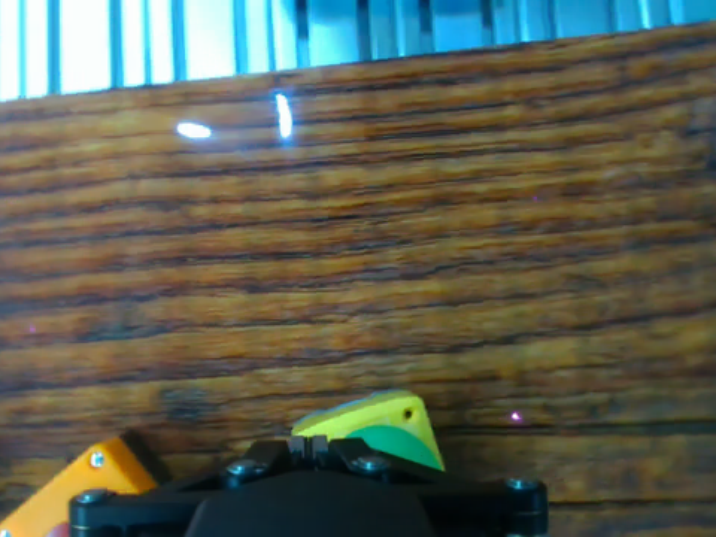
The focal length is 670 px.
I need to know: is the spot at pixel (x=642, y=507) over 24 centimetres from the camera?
Yes.
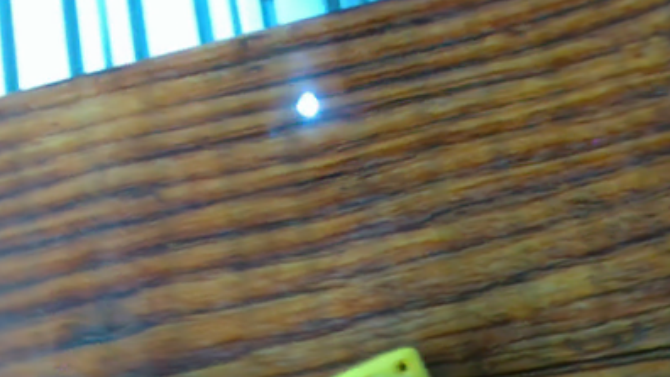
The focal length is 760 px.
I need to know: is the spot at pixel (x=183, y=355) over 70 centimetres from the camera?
No.
